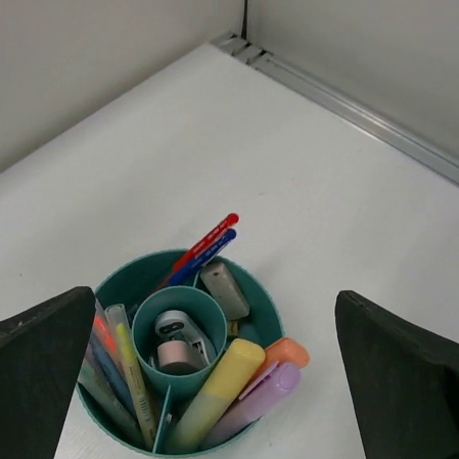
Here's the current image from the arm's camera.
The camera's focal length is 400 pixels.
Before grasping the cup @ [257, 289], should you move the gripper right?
Yes
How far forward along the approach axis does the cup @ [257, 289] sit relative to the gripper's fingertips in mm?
The remaining forward travel before the fingers are even with the cup @ [257, 289] is 95 mm.
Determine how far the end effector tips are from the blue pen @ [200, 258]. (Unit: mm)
Distance from the fingertips to the blue pen @ [200, 258]: 148 mm.
